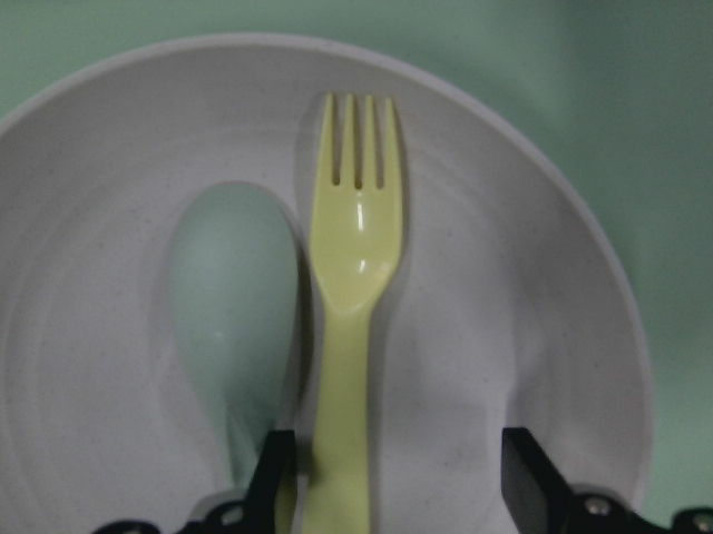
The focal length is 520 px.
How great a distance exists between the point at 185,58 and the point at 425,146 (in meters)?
0.061

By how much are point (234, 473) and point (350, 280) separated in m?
0.069

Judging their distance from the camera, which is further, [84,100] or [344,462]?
[344,462]

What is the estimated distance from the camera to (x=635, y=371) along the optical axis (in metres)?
0.132

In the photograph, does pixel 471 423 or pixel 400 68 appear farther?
pixel 471 423

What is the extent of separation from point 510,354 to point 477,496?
0.047m

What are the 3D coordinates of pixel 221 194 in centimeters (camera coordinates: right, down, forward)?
(-3.8, -2.1, 14.2)

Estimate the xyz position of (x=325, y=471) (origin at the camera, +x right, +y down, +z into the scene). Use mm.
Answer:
(-9, 59, 152)

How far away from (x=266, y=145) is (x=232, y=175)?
0.042 feet

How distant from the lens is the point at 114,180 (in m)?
0.138

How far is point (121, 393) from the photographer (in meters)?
0.156

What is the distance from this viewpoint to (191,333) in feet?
0.463

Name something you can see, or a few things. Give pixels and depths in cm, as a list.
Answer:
- pale grey-green spoon [234, 302]: 13.9 cm
- fork [354, 290]: 14.2 cm

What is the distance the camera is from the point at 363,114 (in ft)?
0.430

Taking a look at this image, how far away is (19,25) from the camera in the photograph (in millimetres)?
141

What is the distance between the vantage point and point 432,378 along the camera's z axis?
0.510 feet

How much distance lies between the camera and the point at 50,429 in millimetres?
157
